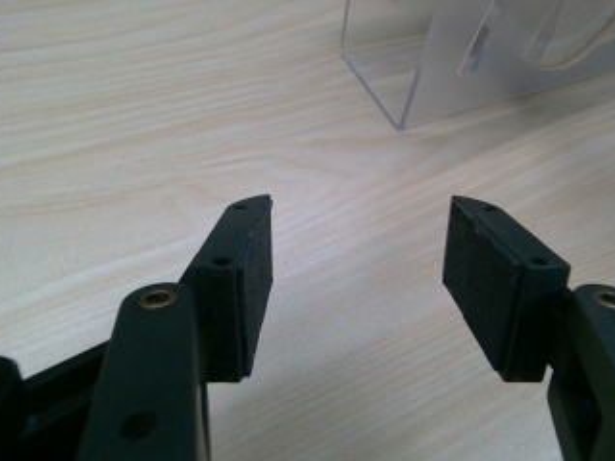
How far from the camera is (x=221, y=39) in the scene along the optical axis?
0.762 feet

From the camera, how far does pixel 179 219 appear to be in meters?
0.17

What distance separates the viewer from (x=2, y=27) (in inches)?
8.88

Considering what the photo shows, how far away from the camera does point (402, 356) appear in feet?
0.47

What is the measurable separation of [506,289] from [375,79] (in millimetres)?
171

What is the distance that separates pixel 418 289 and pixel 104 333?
0.368ft

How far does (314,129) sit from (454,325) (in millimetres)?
109

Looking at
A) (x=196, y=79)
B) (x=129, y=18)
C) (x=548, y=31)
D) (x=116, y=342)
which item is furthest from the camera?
(x=129, y=18)

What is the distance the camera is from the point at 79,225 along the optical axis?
16.5 centimetres

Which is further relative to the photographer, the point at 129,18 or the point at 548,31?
the point at 129,18

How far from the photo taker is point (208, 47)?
8.99 inches

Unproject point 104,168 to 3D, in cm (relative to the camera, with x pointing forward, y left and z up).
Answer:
(18.1, 8.5, 2.6)

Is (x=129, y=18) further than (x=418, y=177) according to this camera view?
Yes

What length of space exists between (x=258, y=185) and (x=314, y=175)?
25mm

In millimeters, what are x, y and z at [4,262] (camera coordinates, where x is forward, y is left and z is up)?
(156, 108, -11)

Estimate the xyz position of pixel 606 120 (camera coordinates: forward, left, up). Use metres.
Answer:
(0.219, -0.165, 0.061)

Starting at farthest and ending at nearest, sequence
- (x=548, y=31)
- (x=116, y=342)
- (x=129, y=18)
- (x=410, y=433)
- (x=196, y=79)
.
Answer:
1. (x=129, y=18)
2. (x=196, y=79)
3. (x=548, y=31)
4. (x=410, y=433)
5. (x=116, y=342)

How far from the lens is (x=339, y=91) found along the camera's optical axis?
0.708 ft

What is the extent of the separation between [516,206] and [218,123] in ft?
0.47

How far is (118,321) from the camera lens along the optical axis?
69mm

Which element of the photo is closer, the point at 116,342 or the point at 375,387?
the point at 116,342

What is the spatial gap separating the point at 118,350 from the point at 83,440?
15mm

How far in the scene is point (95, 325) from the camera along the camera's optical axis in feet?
0.47
